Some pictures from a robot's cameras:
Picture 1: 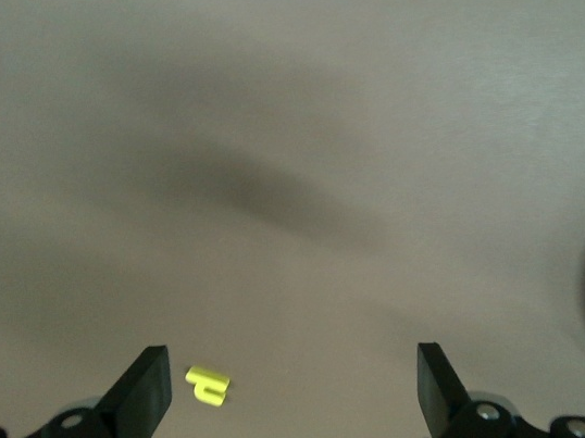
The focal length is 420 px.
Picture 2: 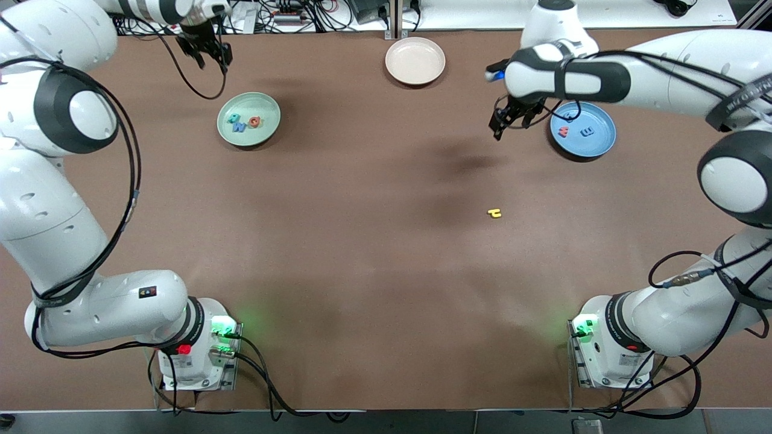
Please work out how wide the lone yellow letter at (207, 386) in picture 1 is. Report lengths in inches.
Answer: 1.3 inches
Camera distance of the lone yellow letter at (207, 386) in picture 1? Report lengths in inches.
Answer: 13.0 inches
